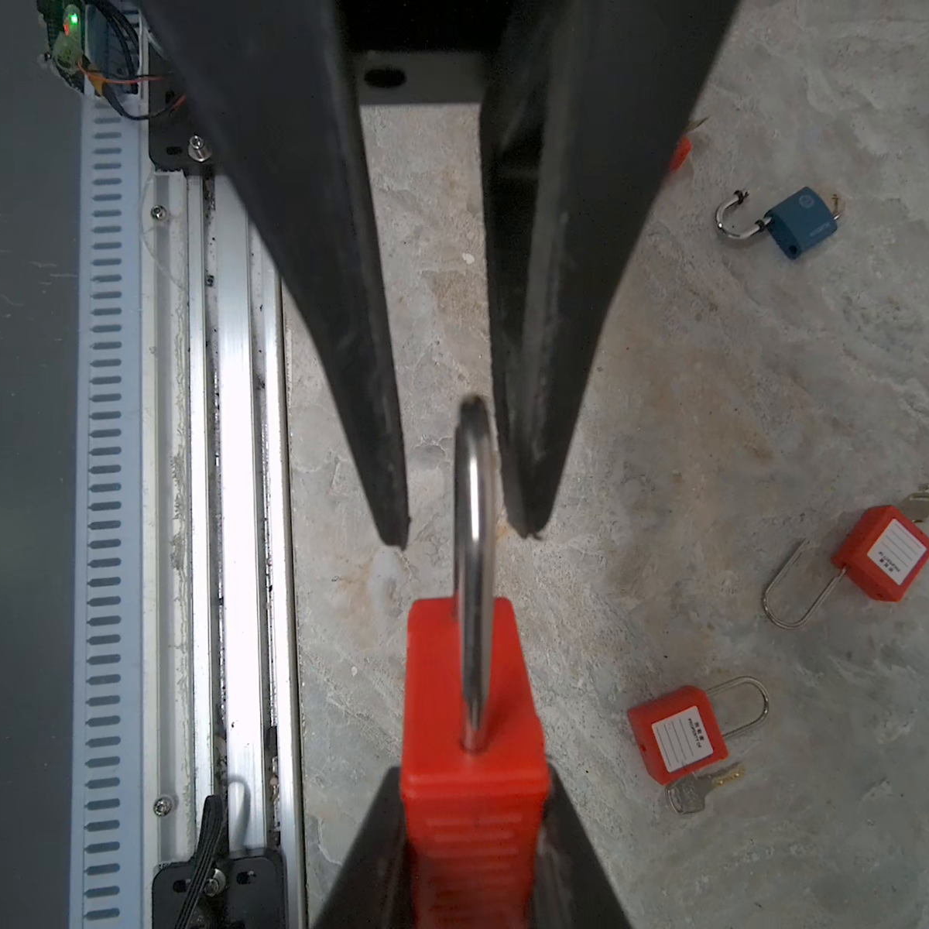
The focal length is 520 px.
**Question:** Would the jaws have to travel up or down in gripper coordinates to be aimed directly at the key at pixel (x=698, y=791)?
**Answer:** Down.

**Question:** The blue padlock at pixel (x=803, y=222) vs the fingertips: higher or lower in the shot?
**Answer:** Higher.

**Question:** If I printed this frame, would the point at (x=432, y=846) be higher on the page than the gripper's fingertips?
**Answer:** No.

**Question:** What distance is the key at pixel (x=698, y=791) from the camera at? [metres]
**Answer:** 0.327m.

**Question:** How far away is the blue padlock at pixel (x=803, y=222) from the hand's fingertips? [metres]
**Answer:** 0.437m.

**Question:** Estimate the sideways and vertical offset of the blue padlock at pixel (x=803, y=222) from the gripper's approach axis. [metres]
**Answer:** 0.250m right; 0.087m up.

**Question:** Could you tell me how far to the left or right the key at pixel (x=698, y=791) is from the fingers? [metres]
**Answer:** 0.155m right.

